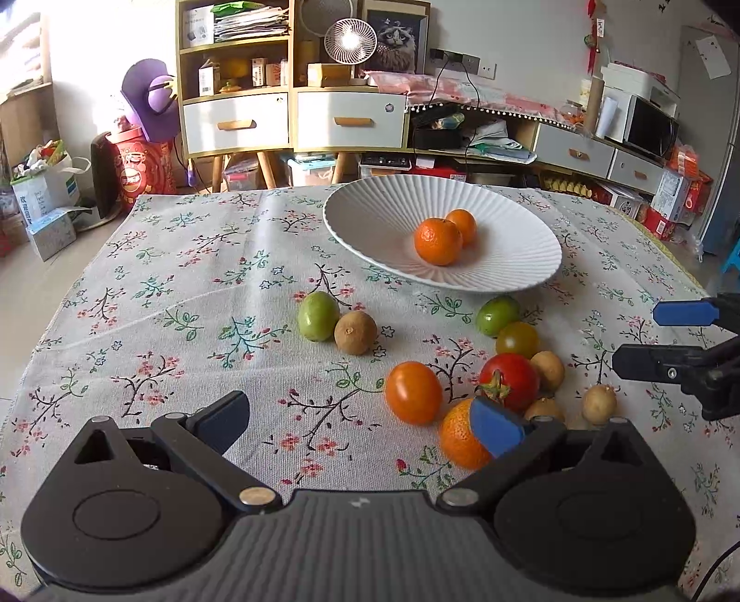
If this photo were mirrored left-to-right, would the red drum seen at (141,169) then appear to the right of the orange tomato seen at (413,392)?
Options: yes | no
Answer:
yes
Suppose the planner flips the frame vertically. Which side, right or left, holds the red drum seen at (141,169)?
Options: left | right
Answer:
left
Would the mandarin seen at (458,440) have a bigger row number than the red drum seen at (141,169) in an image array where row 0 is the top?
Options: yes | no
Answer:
yes
